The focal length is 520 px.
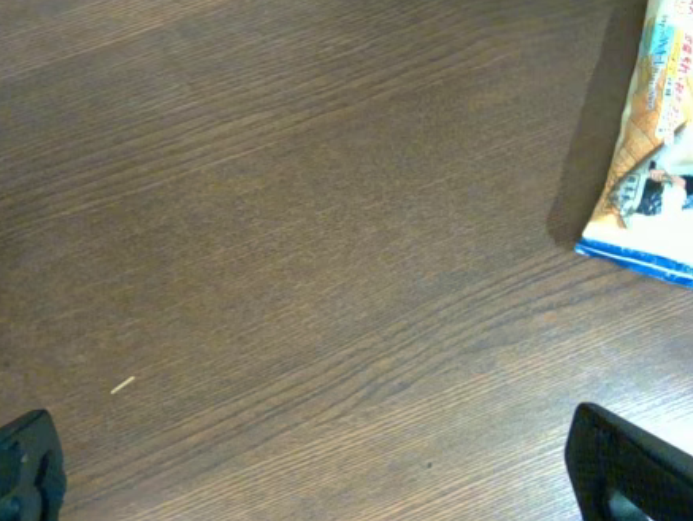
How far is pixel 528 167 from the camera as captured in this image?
1.093ft

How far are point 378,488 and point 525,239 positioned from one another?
0.173m

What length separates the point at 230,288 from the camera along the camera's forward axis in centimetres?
31.0

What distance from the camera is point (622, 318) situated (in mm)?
319

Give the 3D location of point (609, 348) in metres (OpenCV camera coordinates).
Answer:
(0.157, 0.053, 0.316)

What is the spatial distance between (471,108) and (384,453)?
221 millimetres

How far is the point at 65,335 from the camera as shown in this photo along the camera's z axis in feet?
0.984

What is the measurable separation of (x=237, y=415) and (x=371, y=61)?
240 mm

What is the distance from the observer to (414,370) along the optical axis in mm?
308

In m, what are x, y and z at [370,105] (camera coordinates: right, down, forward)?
(0.015, -0.100, 0.335)

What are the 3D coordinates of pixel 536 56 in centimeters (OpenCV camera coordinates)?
(12.6, -13.6, 34.7)

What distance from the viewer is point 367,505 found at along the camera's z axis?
0.294m

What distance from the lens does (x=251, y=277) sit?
31.2 cm

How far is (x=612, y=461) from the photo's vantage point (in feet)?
0.277

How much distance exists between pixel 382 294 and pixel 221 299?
9.8 centimetres

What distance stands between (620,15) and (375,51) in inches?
6.71

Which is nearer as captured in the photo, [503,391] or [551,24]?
[503,391]

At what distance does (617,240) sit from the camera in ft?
1.041

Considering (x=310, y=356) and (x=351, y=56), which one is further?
(x=351, y=56)

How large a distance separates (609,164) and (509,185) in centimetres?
6.7
